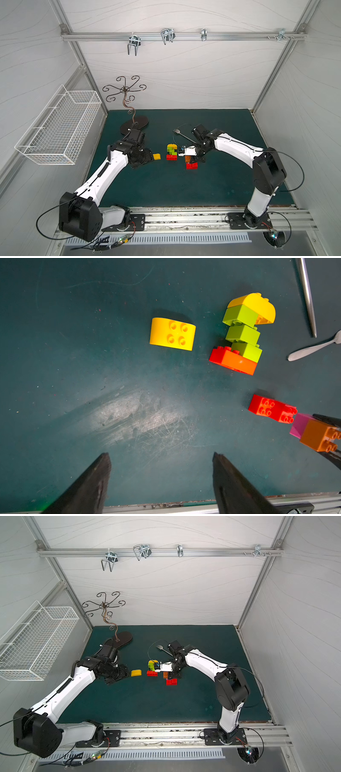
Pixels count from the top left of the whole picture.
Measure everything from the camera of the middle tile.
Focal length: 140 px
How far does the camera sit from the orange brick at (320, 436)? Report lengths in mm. 195 mm
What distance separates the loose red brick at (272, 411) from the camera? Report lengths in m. 0.281 m
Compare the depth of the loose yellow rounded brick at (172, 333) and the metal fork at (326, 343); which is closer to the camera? The loose yellow rounded brick
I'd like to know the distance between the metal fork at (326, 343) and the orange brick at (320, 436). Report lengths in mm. 226 mm
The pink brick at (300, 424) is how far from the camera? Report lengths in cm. 22.3 cm
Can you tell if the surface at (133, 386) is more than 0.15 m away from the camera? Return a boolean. True
